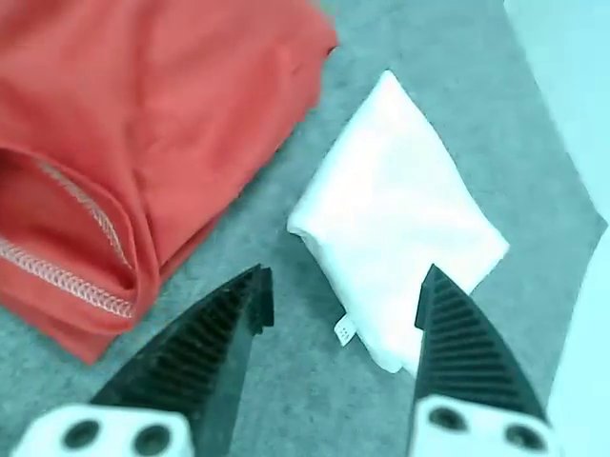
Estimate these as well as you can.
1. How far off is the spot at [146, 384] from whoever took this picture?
0.086 m or so.
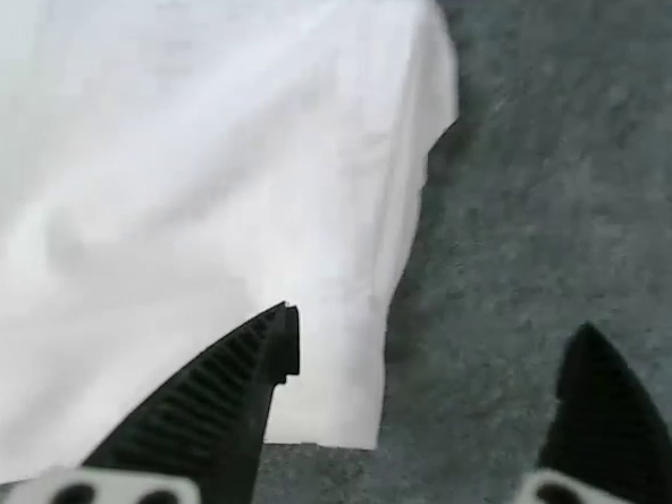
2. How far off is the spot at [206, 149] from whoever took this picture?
0.175 m or so.
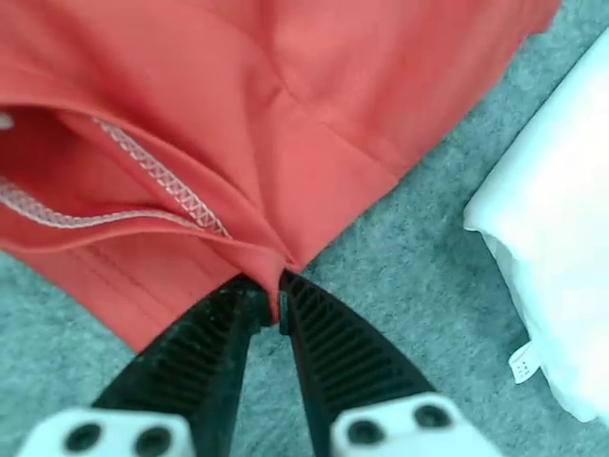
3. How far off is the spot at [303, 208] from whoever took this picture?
0.146 m or so.
